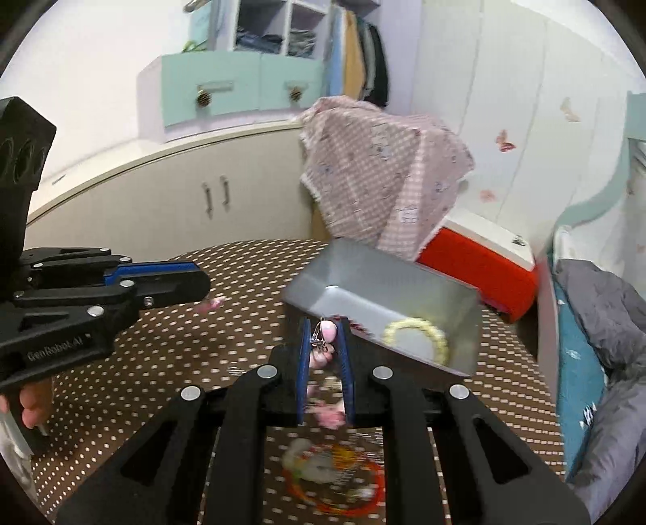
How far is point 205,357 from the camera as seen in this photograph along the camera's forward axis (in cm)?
19.0

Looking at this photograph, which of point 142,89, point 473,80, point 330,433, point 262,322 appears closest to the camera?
point 330,433

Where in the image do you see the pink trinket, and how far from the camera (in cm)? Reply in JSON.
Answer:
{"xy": [212, 304], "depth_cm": 23.8}

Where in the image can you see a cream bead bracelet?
(416, 335)

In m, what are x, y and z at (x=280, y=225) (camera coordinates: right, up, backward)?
(-0.179, 0.162, -1.054)

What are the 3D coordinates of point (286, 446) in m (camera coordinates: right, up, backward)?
(-0.025, -0.131, -0.141)

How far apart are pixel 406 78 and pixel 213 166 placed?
119.0cm

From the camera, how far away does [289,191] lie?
996 millimetres

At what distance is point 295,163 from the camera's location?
3.098 feet

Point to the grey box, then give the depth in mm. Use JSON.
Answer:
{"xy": [363, 275], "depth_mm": 246}

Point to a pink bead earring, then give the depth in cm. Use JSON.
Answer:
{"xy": [328, 332], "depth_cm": 11.5}

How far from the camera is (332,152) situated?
929 mm

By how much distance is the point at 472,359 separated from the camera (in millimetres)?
134

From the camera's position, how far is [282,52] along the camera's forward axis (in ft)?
2.30

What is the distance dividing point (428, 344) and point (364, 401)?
7.06 inches

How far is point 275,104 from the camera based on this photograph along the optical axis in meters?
0.82

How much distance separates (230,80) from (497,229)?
1480 mm

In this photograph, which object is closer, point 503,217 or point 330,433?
point 330,433

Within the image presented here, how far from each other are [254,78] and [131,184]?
55.4 centimetres

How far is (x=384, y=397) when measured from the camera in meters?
0.07

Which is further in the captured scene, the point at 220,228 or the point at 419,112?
the point at 419,112
